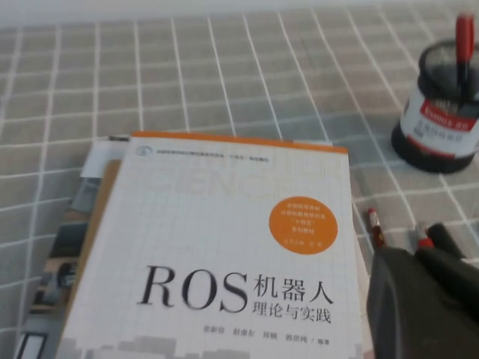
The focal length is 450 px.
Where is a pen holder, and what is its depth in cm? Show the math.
Position in the image: (435, 136)
Opposite edges: (435, 44), (435, 172)
Size in the image = 172 - 44 = 128 px
Physical size ~ 12.0 cm
Distance = focal length * physical size / size in the image = 450 * 12.0 / 128 = 42.2 cm
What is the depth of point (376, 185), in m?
0.435
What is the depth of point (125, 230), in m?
0.335
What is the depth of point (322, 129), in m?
0.483
